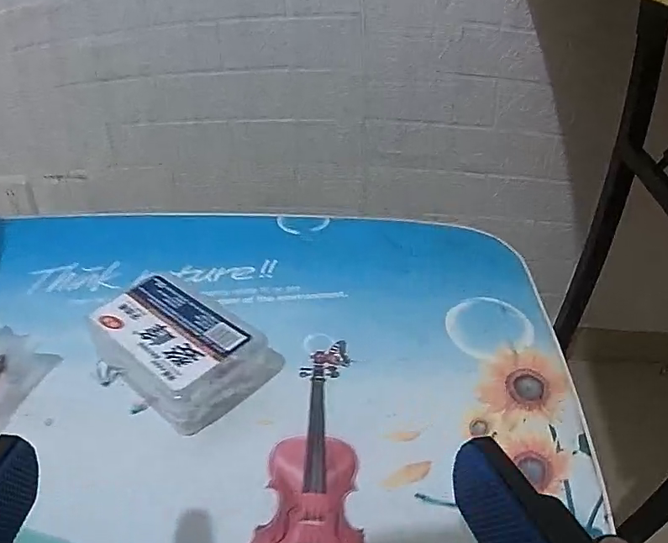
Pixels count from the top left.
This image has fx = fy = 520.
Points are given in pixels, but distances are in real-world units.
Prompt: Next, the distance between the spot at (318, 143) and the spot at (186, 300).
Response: 55.7 cm

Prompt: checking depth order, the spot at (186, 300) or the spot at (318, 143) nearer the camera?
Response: The spot at (186, 300)

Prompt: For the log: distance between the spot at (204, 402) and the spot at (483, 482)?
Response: 13.3 cm

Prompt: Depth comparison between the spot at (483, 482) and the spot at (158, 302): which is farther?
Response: The spot at (158, 302)

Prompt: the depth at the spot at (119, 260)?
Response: 30.3 cm

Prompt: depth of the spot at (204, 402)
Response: 20.0 cm

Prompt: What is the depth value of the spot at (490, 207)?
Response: 79.9 cm

